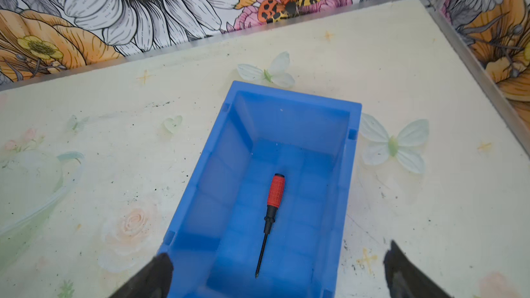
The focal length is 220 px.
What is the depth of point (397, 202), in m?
0.292
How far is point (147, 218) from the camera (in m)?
0.316
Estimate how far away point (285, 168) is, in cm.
32.1
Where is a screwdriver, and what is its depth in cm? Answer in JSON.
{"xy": [276, 190], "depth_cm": 29.2}
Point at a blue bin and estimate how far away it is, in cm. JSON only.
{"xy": [289, 133], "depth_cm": 30.9}
